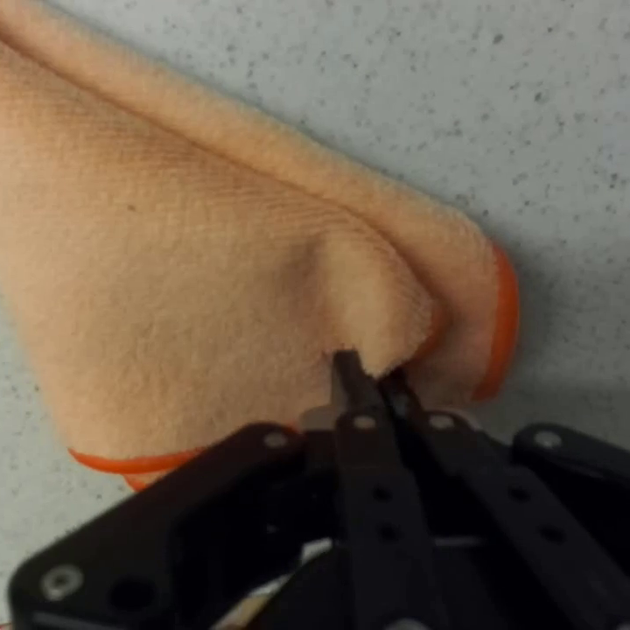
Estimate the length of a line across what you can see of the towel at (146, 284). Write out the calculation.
True size ~ 11.2 cm
Endpoints: (67, 444), (238, 102)
Size in the image = sqrt((238 - 67)**2 + (444 - 102)**2) = 382 px
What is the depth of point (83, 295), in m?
0.175
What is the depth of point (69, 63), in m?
0.166
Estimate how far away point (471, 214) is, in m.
0.178
